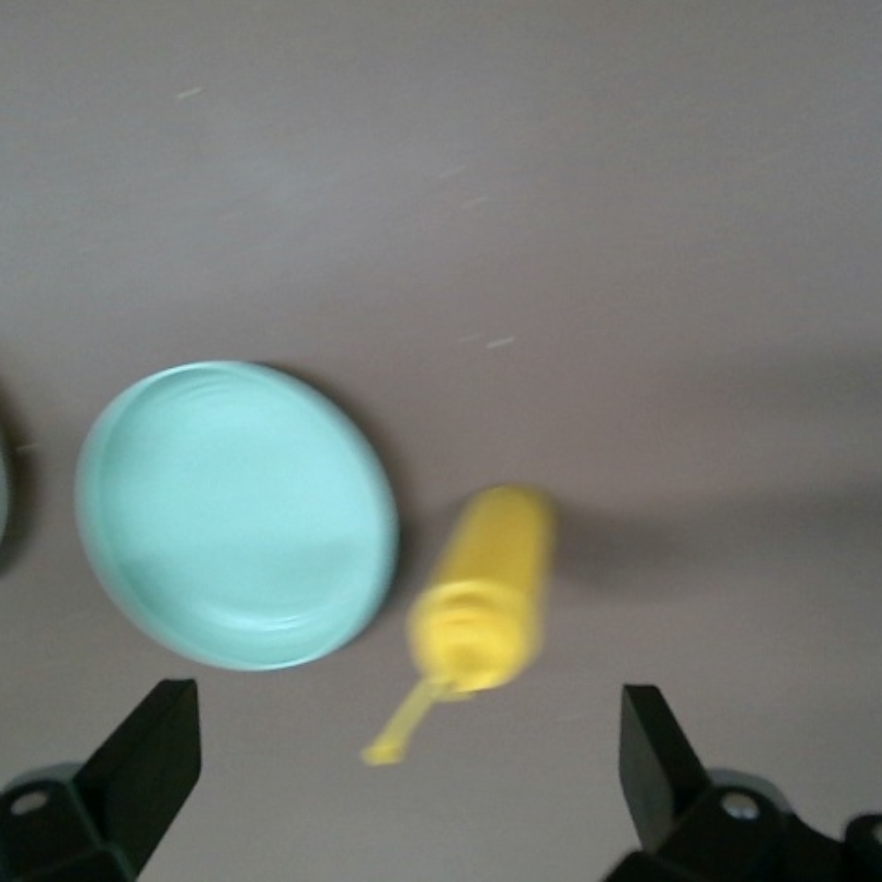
Input: How far back from the lens is the mint-green plate at (239, 514)?
Output: ~456mm
Input: Is the mint-green plate at (239, 514) small enough across to fit a 100mm opening?
Output: No
Input: dist the mint-green plate at (239, 514) to the yellow squeeze bottle at (473, 626)?
Output: ~228mm
